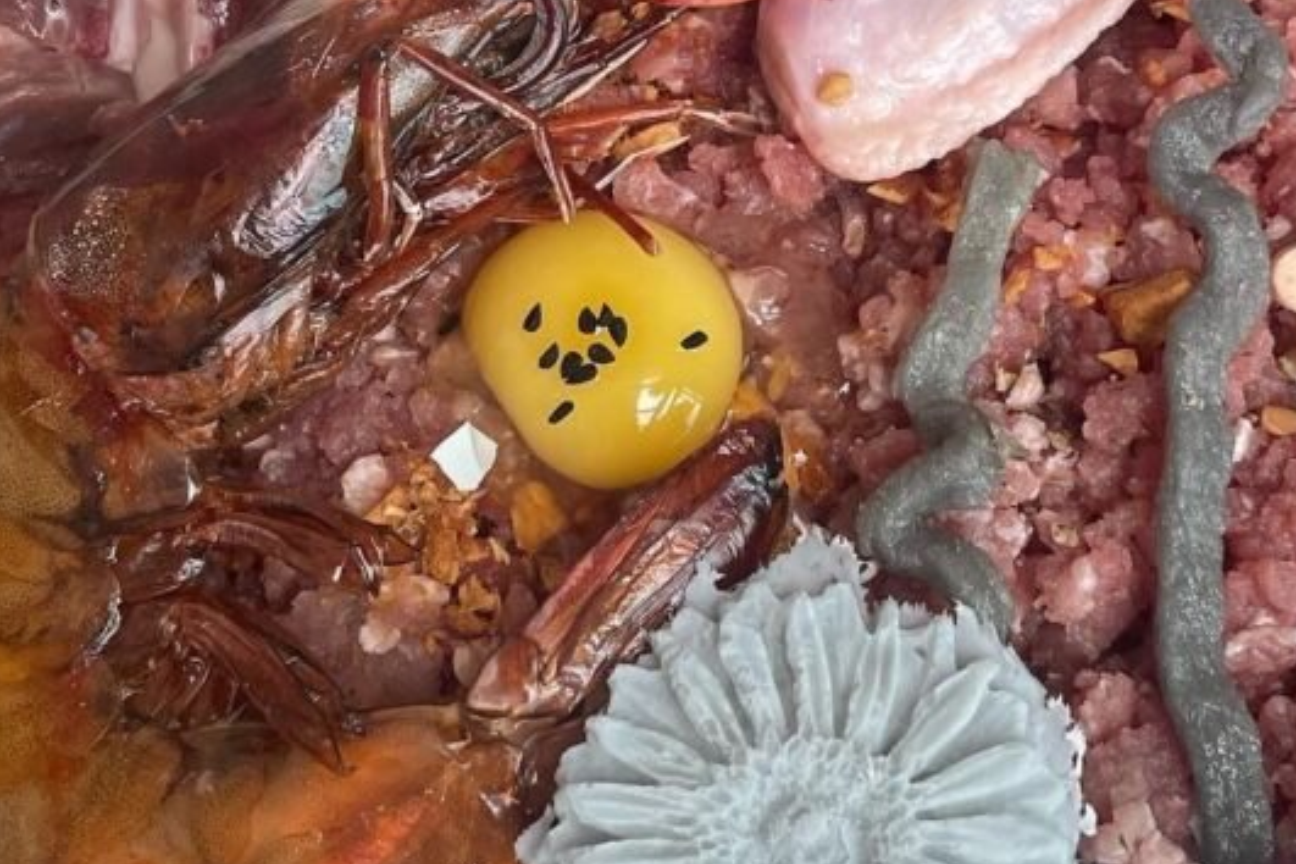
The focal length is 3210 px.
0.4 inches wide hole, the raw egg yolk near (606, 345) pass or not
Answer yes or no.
No

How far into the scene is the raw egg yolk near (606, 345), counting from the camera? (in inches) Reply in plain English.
From where the picture was taken, the raw egg yolk near (606, 345) is about 11.1 inches away.

